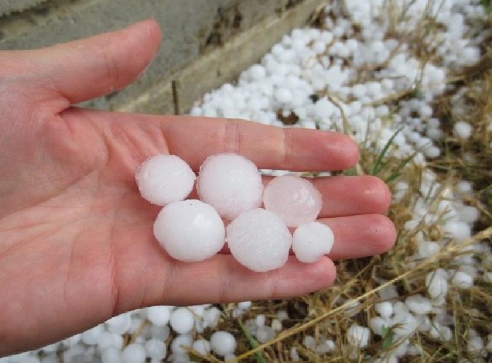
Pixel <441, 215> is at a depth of 34.8 cm.
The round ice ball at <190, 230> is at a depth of 28.3 cm.
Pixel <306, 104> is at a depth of 41.8 cm.
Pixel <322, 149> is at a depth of 30.6 cm.
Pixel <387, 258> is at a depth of 34.2 cm.
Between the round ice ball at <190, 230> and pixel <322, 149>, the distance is 6.2 cm.
